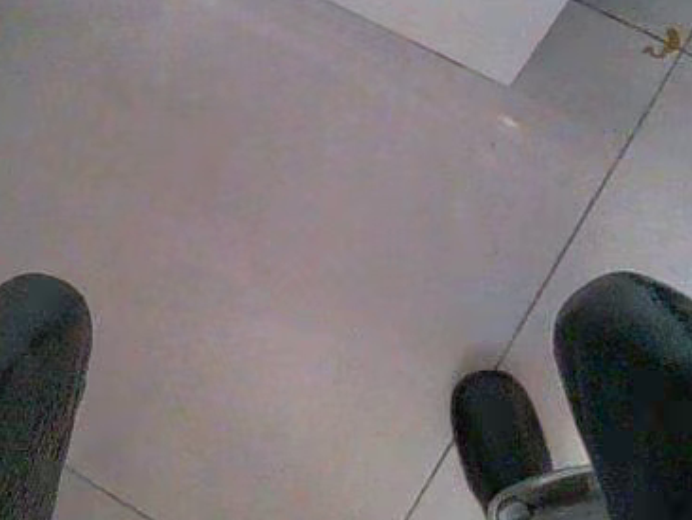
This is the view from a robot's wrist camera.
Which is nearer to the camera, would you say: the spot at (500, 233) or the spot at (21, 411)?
spot at (21, 411)

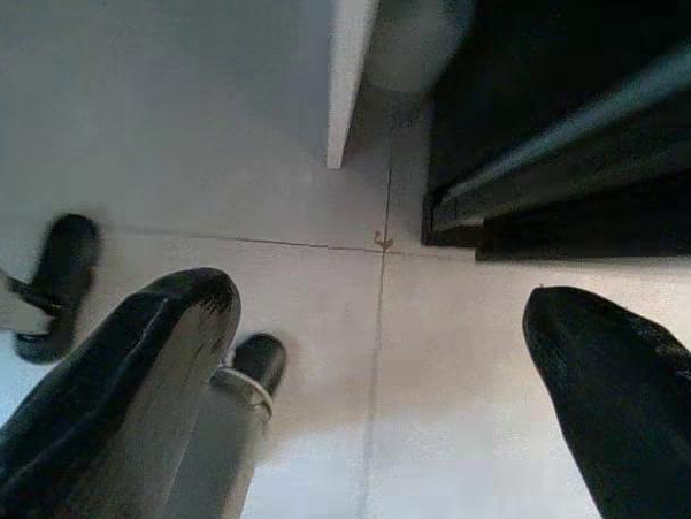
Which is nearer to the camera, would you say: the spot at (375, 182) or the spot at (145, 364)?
spot at (145, 364)

